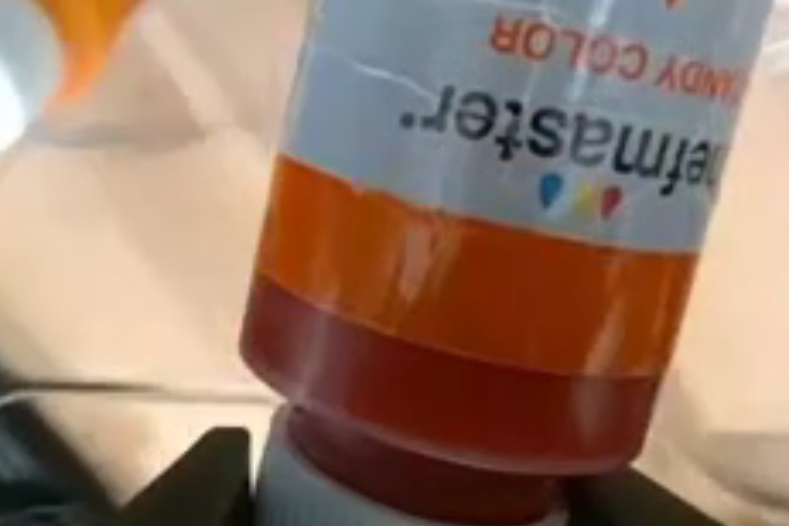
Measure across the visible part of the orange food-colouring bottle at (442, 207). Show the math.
Real size ≈ 3.3 cm
Edge pixels: (281, 160), (691, 280)
Size in pixels = √((691 − 281)² + (280 − 160)²) = 427 px
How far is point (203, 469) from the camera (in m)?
0.094
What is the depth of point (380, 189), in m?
0.079
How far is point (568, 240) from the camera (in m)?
0.077
